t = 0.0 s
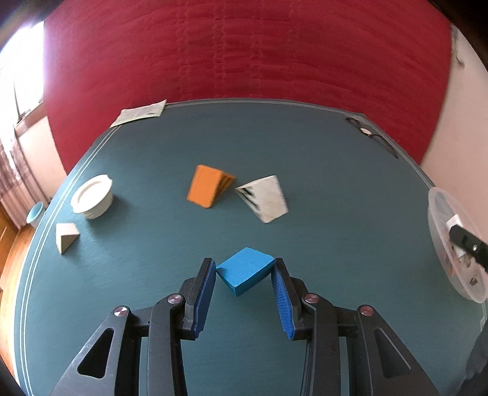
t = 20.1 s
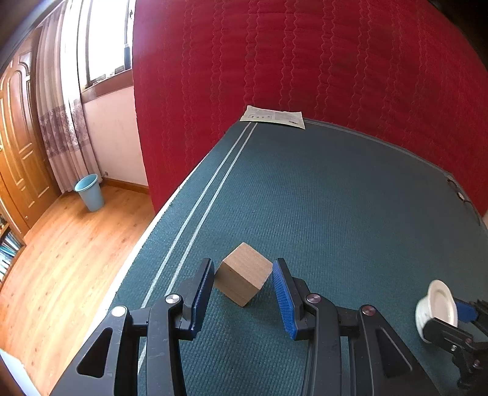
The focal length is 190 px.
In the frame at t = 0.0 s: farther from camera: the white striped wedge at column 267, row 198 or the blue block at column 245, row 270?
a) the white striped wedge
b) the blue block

a

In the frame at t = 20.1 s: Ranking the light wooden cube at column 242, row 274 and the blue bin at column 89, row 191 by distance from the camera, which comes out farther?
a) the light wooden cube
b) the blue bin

b

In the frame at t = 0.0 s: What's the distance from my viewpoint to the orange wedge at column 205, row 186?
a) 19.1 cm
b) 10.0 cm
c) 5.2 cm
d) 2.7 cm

a

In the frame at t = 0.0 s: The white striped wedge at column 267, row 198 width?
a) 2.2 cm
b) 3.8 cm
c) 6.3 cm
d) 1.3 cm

b

